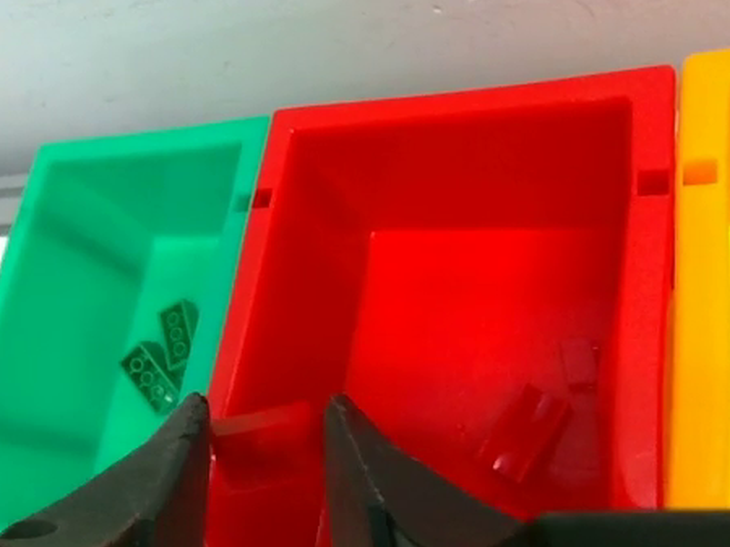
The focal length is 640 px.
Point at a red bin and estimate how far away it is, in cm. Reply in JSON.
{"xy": [456, 260], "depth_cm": 25.1}
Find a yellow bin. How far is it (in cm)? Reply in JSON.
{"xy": [727, 450], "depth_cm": 12.7}
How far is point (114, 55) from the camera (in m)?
0.34
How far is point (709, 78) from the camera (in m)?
0.15
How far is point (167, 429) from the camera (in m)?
0.12
